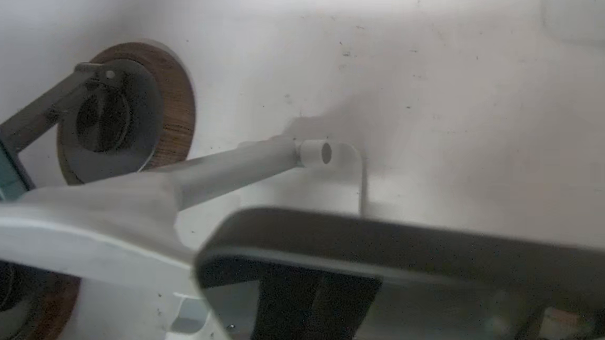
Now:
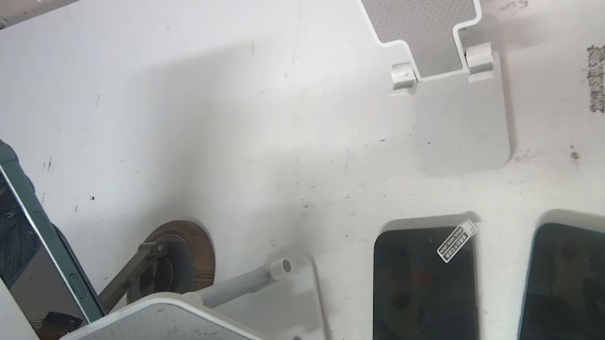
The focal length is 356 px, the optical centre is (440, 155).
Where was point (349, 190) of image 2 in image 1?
[420, 41]
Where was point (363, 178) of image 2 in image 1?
[443, 26]
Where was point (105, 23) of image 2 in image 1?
out of view
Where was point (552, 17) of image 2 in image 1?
out of view
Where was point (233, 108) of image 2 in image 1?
out of view
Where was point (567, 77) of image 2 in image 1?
out of view
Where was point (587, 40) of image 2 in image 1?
out of view
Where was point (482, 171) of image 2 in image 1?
out of view
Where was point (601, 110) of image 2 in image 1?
out of view
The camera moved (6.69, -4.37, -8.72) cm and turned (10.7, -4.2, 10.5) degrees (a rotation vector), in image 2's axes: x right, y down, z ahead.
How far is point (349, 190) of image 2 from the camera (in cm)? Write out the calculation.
Match in image 1: (420, 41)
Lens distortion: small, but non-square pixels can throw off triangulation
Depth: about 27.6 cm
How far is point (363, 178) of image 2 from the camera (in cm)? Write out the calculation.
Match in image 1: (443, 26)
Lens distortion: small, but non-square pixels can throw off triangulation
Depth: about 27.4 cm
